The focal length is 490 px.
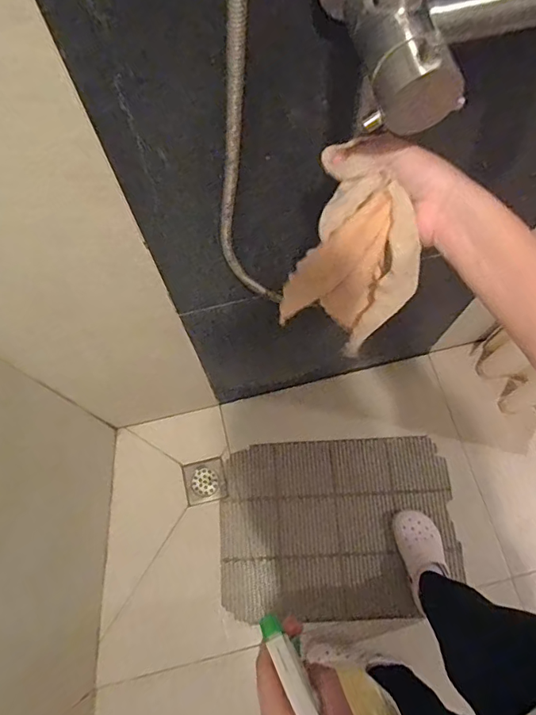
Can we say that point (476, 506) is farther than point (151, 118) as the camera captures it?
Yes

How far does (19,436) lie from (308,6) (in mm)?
743

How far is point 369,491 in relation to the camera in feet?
4.020

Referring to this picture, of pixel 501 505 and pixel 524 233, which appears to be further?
pixel 501 505

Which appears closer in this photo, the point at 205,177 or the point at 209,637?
the point at 205,177

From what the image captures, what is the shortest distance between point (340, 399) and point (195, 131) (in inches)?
36.53

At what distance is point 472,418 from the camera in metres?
1.285

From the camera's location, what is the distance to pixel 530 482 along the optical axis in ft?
4.014

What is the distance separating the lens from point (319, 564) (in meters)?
1.180

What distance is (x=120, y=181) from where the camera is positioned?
1.568ft

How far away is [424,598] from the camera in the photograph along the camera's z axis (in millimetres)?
1087

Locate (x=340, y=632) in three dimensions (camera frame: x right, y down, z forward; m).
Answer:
(0.165, 0.628, 1.111)

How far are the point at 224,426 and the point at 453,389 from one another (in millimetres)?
612

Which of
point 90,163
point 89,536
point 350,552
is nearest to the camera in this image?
point 90,163

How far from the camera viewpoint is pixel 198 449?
125.4 centimetres

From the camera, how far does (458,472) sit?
48.58 inches

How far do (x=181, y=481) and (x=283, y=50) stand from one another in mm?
1031

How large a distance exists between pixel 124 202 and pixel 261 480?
88.8 centimetres

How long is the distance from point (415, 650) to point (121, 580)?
68.1 centimetres

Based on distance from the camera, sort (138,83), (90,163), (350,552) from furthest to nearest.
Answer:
(350,552), (90,163), (138,83)

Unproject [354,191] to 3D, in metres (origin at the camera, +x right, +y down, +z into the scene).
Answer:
(0.065, -0.125, 0.367)

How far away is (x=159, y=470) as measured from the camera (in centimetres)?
123.2

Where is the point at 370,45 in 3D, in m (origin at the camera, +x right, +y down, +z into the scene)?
(0.065, -0.199, 0.311)
